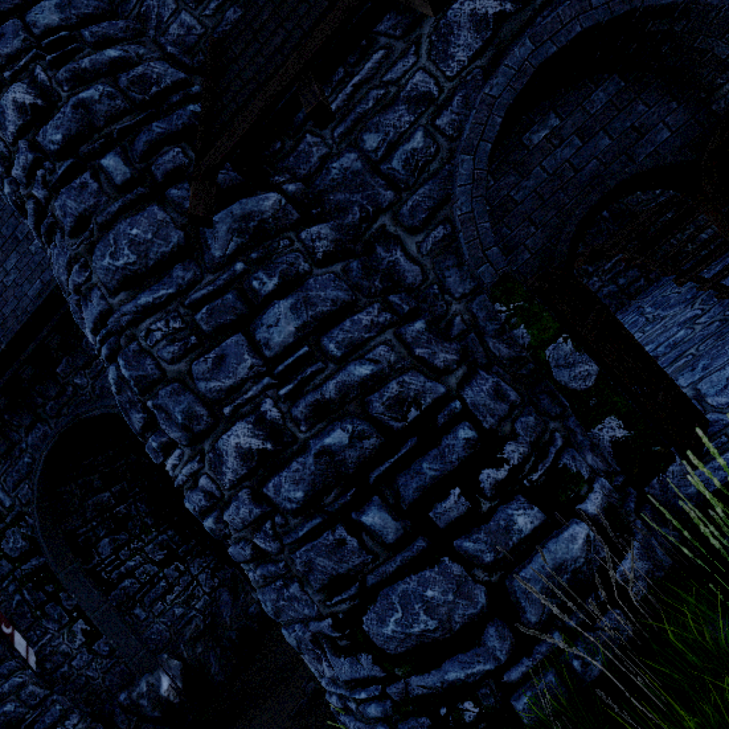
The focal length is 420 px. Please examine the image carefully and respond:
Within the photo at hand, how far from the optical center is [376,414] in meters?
3.69

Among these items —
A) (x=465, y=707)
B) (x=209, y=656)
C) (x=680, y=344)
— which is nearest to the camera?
(x=465, y=707)

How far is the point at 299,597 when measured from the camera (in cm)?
391

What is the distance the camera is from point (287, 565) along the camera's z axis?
391 cm

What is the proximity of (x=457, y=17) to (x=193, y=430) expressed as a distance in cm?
455

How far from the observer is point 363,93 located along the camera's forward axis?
4210 millimetres

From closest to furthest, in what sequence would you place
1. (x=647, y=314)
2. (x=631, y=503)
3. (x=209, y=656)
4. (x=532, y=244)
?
(x=631, y=503) → (x=532, y=244) → (x=647, y=314) → (x=209, y=656)

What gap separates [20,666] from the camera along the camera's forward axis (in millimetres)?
9695

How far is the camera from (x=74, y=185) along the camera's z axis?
4.20 m

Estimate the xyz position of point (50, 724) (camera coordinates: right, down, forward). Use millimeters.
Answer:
(-6408, 7373, 8949)

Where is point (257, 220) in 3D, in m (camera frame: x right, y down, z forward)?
(-1.02, -1.38, 4.07)

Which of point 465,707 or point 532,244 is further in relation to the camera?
point 532,244

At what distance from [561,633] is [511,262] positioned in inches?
149

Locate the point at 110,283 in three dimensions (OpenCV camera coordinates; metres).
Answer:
(-2.40, -0.77, 4.07)

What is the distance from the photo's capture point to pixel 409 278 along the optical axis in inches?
172

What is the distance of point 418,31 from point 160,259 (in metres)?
3.30

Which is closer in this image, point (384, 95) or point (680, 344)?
point (384, 95)

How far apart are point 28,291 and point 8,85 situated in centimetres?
546

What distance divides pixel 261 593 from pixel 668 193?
10.8 meters

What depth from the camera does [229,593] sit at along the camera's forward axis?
41.4 feet

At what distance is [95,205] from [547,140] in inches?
192

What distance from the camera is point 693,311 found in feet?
25.2

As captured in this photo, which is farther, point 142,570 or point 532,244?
point 142,570
